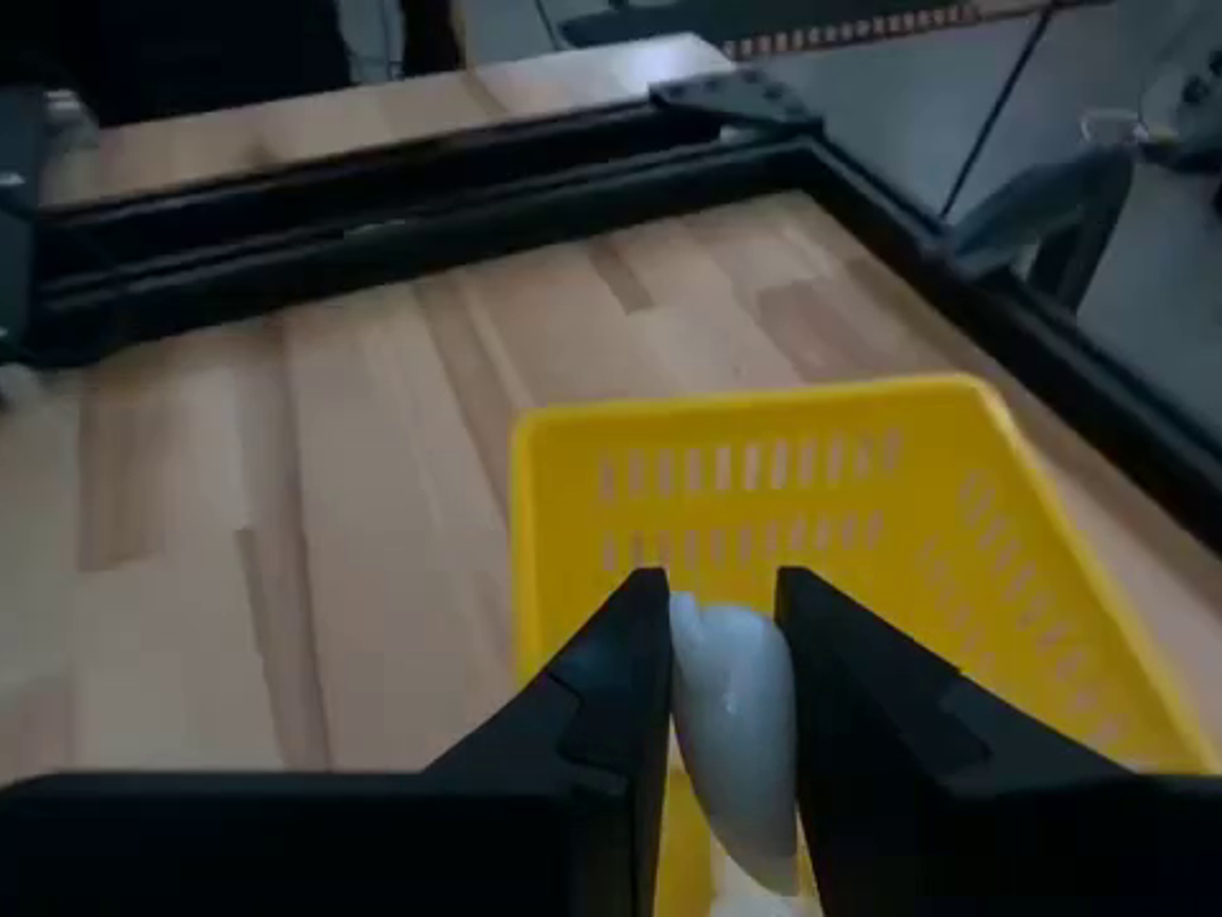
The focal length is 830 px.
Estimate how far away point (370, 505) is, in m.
0.24
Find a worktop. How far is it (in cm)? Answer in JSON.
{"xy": [299, 533], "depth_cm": 23.6}
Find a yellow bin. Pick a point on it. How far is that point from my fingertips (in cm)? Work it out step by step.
Where the fingertips would meet: at (718, 602), depth ~ 10.9 cm
Yellow bin: at (1037, 635), depth ~ 17.5 cm
Ahead = object depth - fingertip depth = 17.5 - 10.9 = 6.6 cm
Right of the fingertips ~ 7.4 cm
Down from the fingertips ~ 1.9 cm
Total distance = sqrt(ahead**2 + right**2 + down**2) = sqrt(6.6**2 + 7.4**2 + 1.9**2) = 10.1 cm
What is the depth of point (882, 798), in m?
0.07
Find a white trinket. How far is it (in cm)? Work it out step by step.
Pixel: (737, 727)
Opposite edges: (679, 745), (796, 742)
Apparent span = sqrt((796 - 679)**2 + (745 - 742)**2) = 117 px
True span ~ 1.3 cm
Depth = focal length * true span / apparent span = 830 * 1.3 / 117 = 9.2 cm
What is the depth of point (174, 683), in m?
0.20
